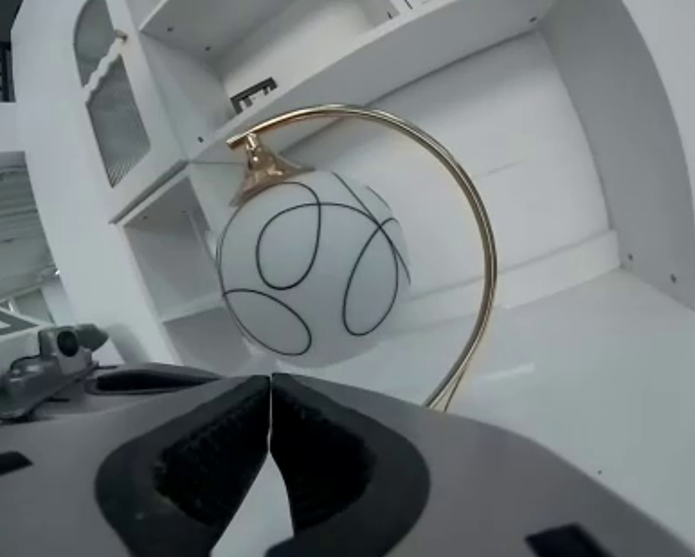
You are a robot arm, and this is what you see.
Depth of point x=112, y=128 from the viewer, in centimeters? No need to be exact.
38 cm
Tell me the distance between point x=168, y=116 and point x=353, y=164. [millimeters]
388 mm
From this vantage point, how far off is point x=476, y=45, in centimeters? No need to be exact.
40 cm
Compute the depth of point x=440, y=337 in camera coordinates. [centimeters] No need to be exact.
57 cm
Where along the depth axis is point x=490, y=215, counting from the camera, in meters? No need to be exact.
0.54 m
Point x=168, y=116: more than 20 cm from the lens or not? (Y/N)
Y
